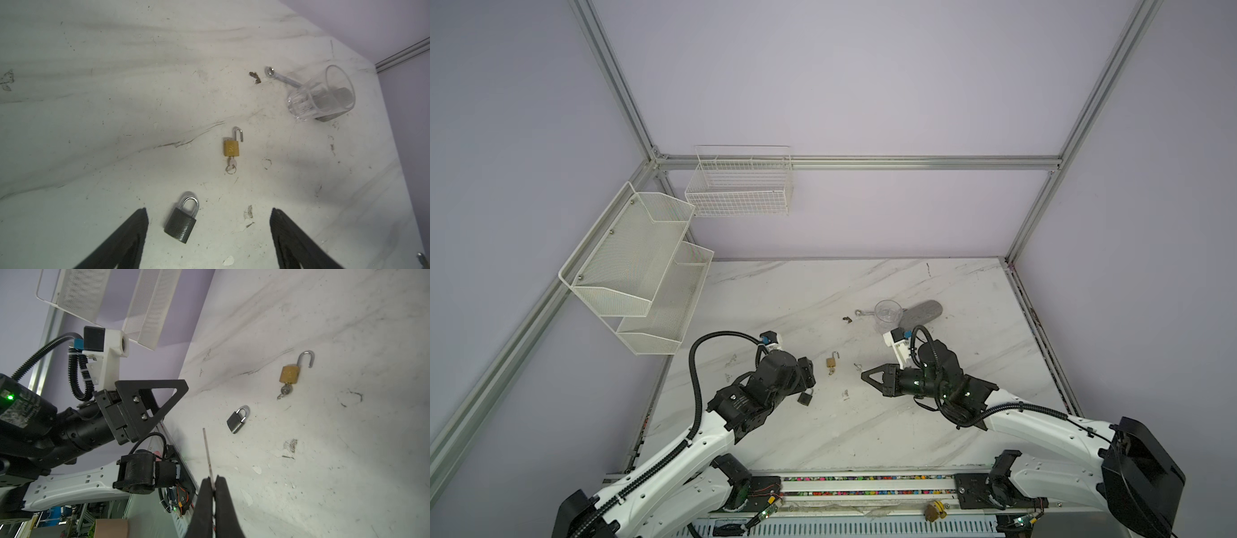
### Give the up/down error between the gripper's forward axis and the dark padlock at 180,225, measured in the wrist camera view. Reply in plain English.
3.8 inches down.

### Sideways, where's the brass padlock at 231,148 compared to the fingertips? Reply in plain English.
Close to 1.4 inches right.

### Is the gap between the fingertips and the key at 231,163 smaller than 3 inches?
no

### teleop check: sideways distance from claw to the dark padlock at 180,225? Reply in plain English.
1.5 inches left, more or less.

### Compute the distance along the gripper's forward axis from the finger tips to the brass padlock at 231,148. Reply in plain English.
It's 5.9 inches.

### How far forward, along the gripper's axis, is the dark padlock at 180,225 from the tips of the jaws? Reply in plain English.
2.4 inches or so.

